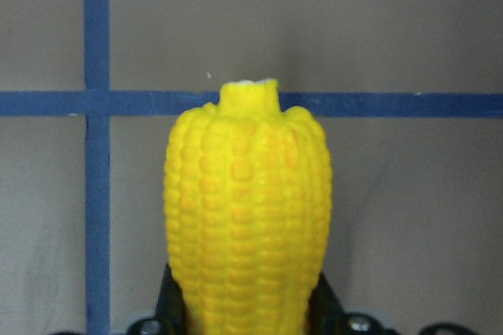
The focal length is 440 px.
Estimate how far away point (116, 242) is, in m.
0.178
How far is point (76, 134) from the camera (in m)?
0.175
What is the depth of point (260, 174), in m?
0.116
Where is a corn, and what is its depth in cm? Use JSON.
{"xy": [247, 194], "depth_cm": 11.6}
